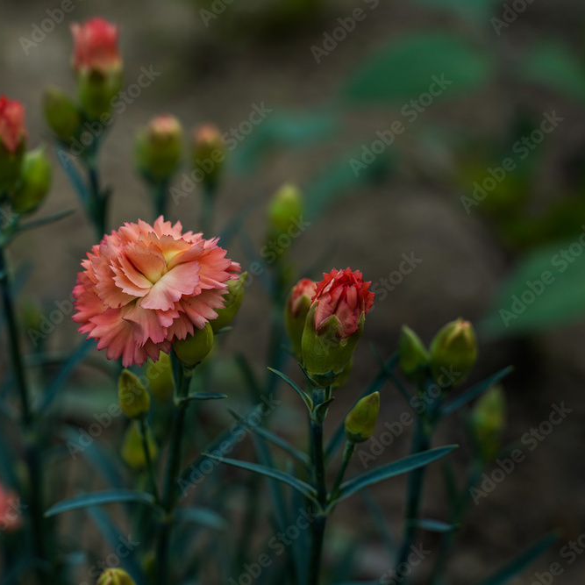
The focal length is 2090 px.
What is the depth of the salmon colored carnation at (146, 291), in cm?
54.6
